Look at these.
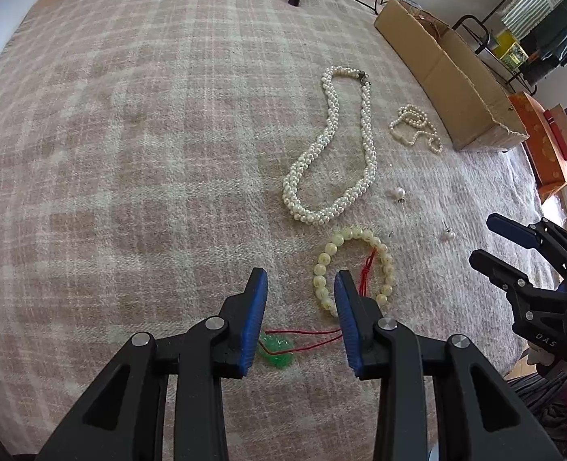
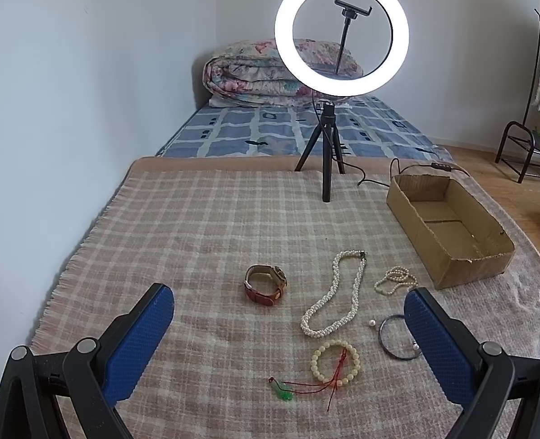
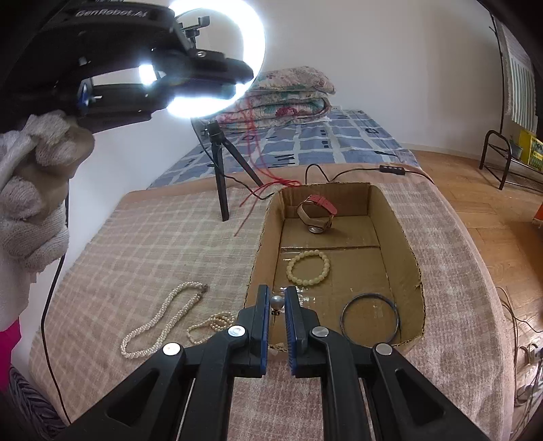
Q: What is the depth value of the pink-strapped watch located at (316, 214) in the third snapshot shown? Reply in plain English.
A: About 35.5 cm from the camera.
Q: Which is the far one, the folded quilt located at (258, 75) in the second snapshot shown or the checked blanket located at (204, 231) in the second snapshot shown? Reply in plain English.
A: The farther one is the folded quilt.
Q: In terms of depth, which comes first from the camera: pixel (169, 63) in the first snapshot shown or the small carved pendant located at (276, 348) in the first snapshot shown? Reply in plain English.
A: The small carved pendant located at (276, 348) in the first snapshot shown sits closer.
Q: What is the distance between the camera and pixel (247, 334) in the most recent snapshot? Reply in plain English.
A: Its depth is about 7.6 cm.
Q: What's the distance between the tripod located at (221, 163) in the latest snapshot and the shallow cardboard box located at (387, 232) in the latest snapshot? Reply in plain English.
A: Just about 32.4 cm.
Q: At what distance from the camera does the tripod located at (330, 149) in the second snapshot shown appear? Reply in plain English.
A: The camera is 55.0 cm from the tripod located at (330, 149) in the second snapshot shown.
